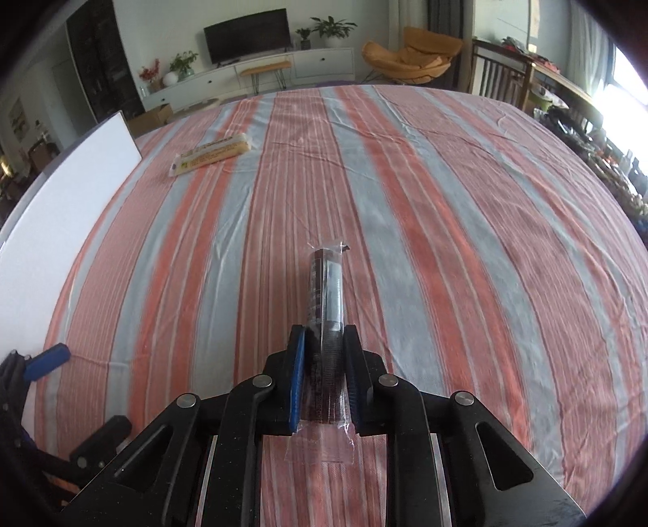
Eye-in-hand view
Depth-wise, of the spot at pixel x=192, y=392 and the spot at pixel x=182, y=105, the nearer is the spot at pixel x=192, y=392.
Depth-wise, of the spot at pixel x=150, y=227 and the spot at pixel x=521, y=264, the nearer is the spot at pixel x=521, y=264.
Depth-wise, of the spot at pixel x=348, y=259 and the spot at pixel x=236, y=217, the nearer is the spot at pixel x=348, y=259.
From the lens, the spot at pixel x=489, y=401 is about 98 mm away.
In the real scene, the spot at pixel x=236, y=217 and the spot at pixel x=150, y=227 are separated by 100 mm, point to point.
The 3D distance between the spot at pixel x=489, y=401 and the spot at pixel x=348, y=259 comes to 124 mm.
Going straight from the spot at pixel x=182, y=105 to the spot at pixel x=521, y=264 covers 3162 mm.
